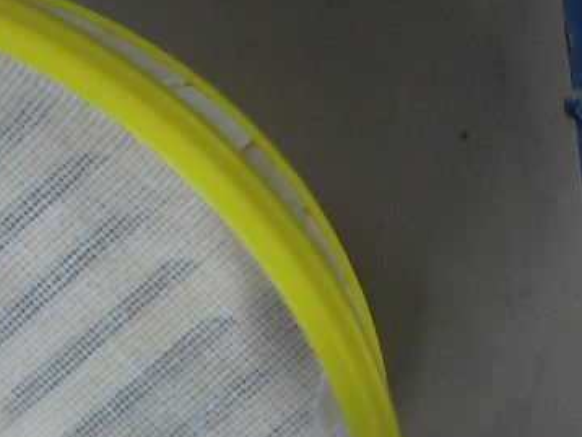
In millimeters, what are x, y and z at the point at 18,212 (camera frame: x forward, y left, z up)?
(153, 54, 1)

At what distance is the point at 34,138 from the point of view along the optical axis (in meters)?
0.147

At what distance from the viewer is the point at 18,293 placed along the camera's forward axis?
158mm

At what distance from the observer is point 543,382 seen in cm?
26.4

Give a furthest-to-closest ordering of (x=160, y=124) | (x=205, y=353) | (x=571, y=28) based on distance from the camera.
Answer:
1. (x=571, y=28)
2. (x=205, y=353)
3. (x=160, y=124)

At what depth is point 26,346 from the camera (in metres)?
0.161

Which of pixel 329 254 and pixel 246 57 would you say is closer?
pixel 329 254

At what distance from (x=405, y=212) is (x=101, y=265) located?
126 mm

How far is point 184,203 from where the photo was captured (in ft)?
0.482

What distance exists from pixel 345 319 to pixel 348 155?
0.433 ft

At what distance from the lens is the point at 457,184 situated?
9.93 inches

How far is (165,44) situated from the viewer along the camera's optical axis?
0.245m

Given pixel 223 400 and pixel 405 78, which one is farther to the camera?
pixel 405 78

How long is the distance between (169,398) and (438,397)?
0.132m

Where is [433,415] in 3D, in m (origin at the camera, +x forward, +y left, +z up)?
(0.266, -0.051, -0.070)

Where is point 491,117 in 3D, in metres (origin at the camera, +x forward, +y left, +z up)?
(0.248, -0.067, 0.033)

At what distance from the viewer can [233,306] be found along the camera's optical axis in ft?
0.498

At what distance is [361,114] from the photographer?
24.8 cm

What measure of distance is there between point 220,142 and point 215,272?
4.0 cm

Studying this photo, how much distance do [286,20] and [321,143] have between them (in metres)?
0.041

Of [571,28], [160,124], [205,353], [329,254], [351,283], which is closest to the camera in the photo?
[160,124]

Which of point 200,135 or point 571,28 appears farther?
point 571,28

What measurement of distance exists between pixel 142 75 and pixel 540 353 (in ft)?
0.640
